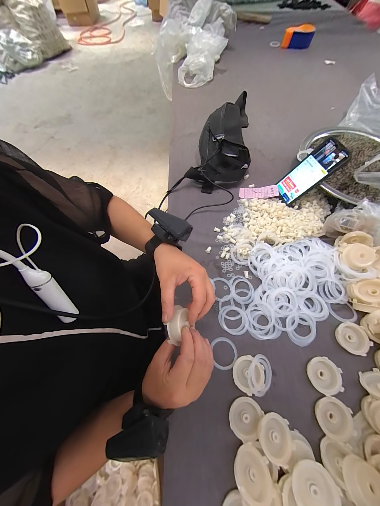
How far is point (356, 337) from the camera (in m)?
0.314
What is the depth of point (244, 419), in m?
0.269
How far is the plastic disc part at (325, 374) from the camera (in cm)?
29.8
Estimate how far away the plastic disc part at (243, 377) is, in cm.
30.0
